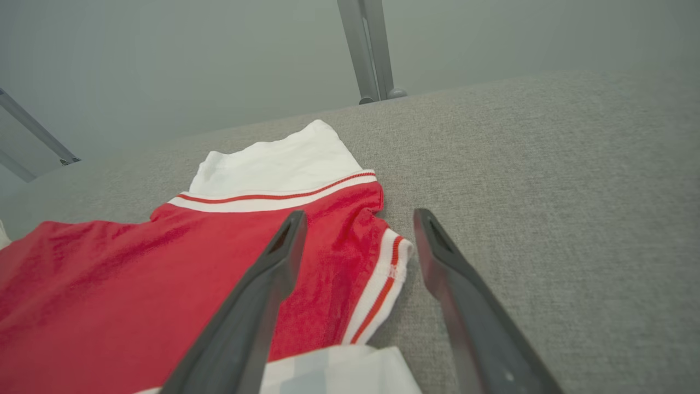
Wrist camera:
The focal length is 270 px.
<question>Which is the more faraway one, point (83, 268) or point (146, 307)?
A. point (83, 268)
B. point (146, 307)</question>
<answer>A</answer>
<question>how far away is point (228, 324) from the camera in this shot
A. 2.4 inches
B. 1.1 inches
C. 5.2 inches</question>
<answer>A</answer>
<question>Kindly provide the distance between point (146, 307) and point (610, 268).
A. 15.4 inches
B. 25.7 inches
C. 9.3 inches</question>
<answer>C</answer>
